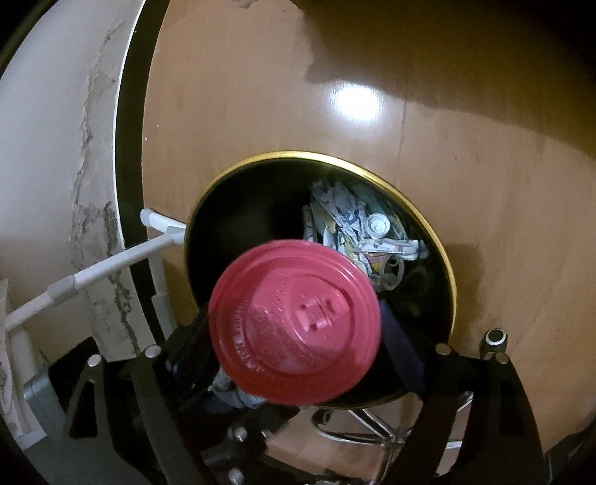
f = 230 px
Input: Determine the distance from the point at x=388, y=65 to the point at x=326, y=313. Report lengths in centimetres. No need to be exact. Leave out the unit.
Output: 33
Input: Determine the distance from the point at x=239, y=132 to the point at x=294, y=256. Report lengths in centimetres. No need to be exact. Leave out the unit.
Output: 35
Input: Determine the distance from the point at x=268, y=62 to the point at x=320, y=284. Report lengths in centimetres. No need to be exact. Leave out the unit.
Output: 39
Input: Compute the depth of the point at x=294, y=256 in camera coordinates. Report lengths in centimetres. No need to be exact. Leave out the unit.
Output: 10
